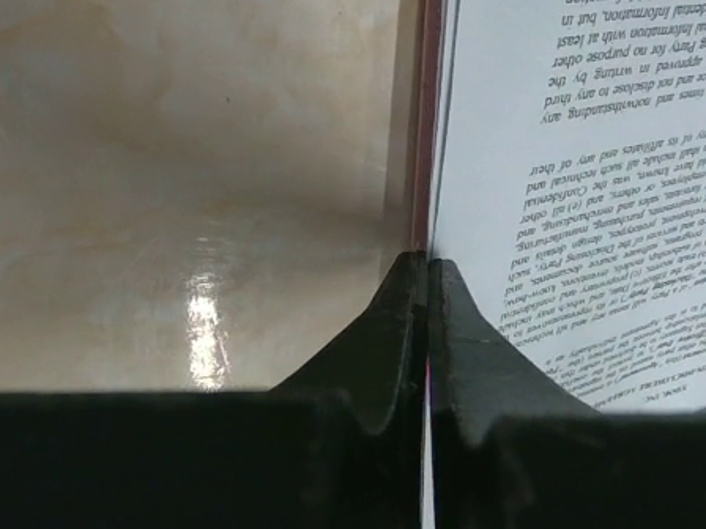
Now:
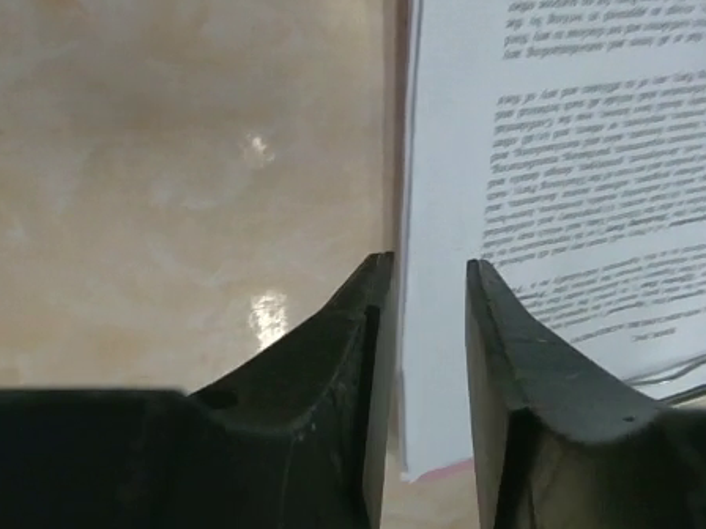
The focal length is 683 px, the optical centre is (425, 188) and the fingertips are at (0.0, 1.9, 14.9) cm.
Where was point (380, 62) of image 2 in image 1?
[387, 131]
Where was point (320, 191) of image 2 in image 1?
[309, 287]
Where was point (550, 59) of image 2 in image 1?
[593, 118]
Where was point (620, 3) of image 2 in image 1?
[675, 52]
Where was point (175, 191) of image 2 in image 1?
[123, 303]
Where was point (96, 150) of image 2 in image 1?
[14, 263]
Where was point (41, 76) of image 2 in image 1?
out of view
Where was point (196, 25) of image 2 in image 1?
[149, 99]
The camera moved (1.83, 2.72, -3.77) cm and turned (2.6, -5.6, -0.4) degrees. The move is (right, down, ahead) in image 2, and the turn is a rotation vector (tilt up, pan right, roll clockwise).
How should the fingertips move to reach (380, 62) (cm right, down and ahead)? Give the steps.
Match in image 1: (387, 131)
Lens distortion: small
Without the rotation = (387, 131) rotated by (-2.6, 5.6, 0.4) degrees = (454, 162)
Parallax in y = 162 - 62 = 100 px
Pixels from centre = 162 - 188 = -26 px
Depth = (focal length * move down - pixels from centre * move ahead) / parallax = (683 * 2.72 - (-26) * (-3.77)) / 100 = (1857.76 - 98.02) / 100 = 1759.74 / 100 = 17.6 cm
Right of the camera = (x - centre x) * depth / focal length = (380 - 425) * 17.6 / 683 = -1.2 cm
Down from the camera = (y - centre y) * depth / focal length = (62 - 188) * 17.6 / 683 = -3.2 cm
Offset = (right, down, depth) - fingertips = (-1.2, -3.2, 17.6) - (0.0, 1.9, 14.9) = (-1.2, -5.1, 2.7) cm
Between the fingers? no
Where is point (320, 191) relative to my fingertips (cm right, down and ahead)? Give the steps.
Match in image 1: (309, 287)
Lens distortion: small
Without the rotation = (309, 287) rotated by (-2.6, 5.6, 0.4) degrees = (375, 317)
Parallax in y = 317 - 191 = 126 px
Pixels from centre = 317 - 188 = 129 px
Depth = (focal length * move down - pixels from centre * move ahead) / parallax = (683 * 2.72 - 129 * (-3.77)) / 126 = (1857.76 - (-486.33)) / 126 = 2344.09 / 126 = 18.6 cm
Right of the camera = (x - centre x) * depth / focal length = (320 - 425) * 18.6 / 683 = -2.9 cm
Down from the camera = (y - centre y) * depth / focal length = (191 - 188) * 18.6 / 683 = 0.1 cm
Offset = (right, down, depth) - fingertips = (-2.9, 0.1, 18.6) - (0.0, 1.9, 14.9) = (-2.9, -1.8, 3.7) cm
Between the fingers? no
